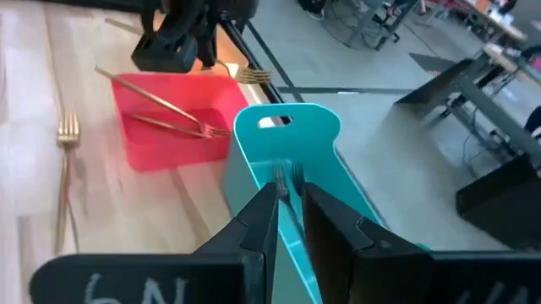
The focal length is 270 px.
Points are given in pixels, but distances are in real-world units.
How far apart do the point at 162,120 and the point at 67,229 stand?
0.198 metres

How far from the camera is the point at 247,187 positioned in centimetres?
30.4

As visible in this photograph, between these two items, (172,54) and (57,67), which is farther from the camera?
(57,67)

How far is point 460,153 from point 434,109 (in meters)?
0.611

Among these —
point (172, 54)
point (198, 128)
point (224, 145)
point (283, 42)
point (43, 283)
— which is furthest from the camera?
point (283, 42)

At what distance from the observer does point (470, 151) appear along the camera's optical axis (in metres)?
2.792

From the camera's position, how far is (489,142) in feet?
8.054

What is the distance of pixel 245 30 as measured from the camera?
2.529 metres

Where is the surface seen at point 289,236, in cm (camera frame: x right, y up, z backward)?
(3.1, -12.4, -39.1)

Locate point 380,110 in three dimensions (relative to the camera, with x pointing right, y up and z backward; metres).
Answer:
(1.076, 0.378, -2.619)

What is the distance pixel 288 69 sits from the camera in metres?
2.392

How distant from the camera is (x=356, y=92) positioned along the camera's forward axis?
2645 millimetres

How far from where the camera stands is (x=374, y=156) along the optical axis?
209.6 cm

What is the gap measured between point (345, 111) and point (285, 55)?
2.484 ft

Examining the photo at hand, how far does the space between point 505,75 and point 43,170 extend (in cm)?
336.0

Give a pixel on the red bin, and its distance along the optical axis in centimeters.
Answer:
(169, 118), 43.7 centimeters

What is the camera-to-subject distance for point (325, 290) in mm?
80
